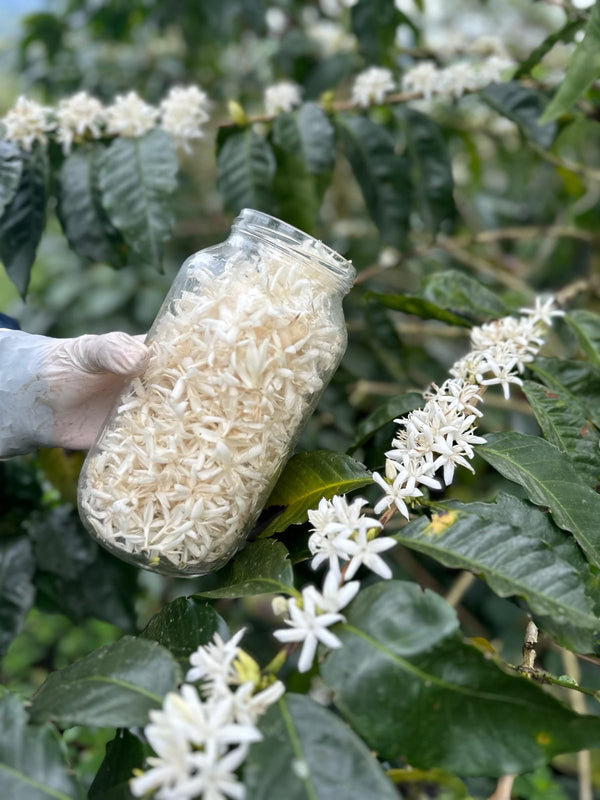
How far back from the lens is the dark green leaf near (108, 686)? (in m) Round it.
Approx. 0.60 m
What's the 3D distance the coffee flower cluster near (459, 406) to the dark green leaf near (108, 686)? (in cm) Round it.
Approx. 29 cm
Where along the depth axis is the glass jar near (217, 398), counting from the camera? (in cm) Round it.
Approx. 65 cm
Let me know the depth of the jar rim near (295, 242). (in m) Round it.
Approx. 0.69 m
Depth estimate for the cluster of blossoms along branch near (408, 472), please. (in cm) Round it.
Approx. 68 cm
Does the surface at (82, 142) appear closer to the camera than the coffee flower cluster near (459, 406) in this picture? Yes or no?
No
